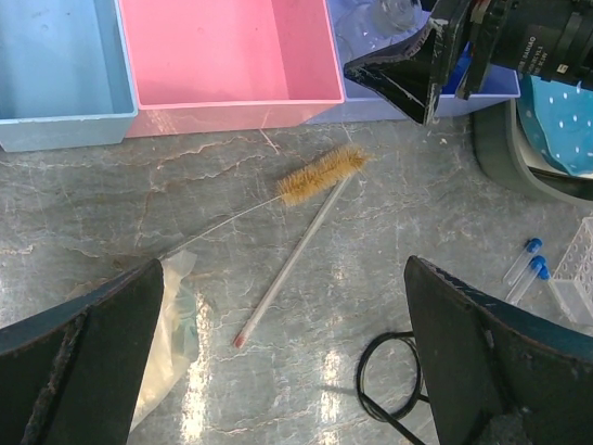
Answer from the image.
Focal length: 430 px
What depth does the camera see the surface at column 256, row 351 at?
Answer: 342 mm
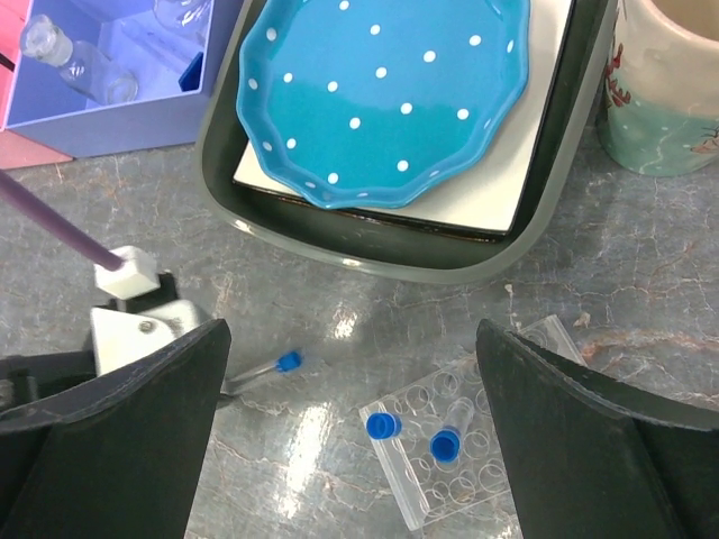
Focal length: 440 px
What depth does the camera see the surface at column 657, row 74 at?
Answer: 180 mm
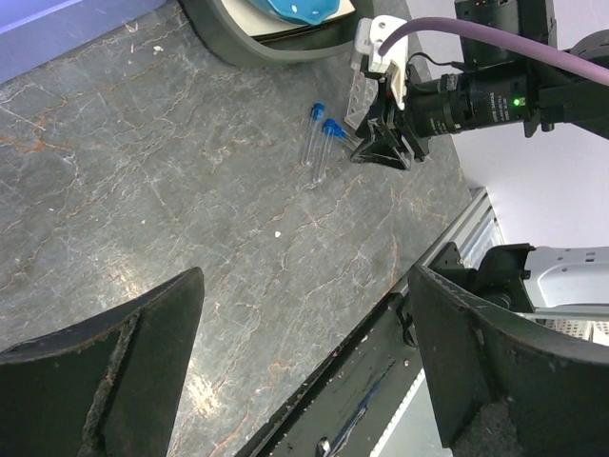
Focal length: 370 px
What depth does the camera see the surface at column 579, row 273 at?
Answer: 410 mm
